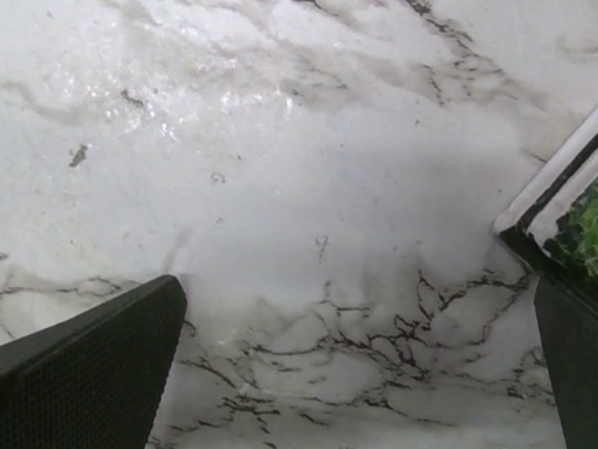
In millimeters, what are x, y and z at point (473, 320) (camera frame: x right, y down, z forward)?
(47, 26, 156)

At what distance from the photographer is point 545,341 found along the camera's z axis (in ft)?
0.443

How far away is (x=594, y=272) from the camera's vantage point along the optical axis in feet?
0.407

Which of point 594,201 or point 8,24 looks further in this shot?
point 8,24

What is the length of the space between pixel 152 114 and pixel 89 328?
6.5 cm

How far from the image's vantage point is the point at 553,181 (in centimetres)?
14.7

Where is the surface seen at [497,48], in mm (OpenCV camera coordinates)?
(52, -46, 149)

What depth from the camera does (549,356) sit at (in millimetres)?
132

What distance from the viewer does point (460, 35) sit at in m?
0.150

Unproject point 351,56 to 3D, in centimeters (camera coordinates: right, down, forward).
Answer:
(1.4, -4.3, 15.2)

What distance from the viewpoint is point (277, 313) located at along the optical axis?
0.522 ft

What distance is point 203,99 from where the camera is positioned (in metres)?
0.155

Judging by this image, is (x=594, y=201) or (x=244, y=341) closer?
(x=594, y=201)

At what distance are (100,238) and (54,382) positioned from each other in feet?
0.222

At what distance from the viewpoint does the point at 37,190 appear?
160 millimetres

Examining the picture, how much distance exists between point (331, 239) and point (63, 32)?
0.084 m

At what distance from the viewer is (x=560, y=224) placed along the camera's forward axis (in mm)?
123

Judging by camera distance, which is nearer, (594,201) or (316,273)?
(594,201)

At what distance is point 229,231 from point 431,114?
0.060 meters

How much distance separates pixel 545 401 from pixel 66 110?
14.7 cm
